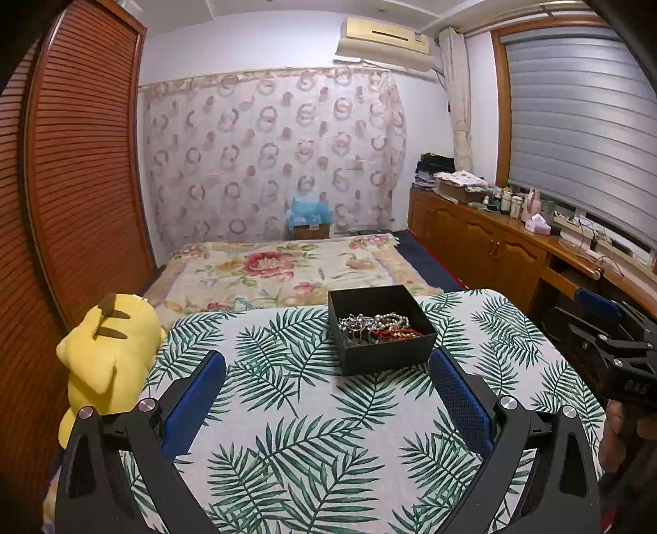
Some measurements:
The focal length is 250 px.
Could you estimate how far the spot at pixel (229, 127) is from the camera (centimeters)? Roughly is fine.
168
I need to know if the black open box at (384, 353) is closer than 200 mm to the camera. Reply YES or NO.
NO.
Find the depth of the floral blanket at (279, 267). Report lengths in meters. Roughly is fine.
1.23
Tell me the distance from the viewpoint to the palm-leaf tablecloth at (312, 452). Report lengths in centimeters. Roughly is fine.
22
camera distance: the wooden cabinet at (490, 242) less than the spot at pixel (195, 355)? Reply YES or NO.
NO.
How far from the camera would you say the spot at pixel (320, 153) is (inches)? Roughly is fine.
77
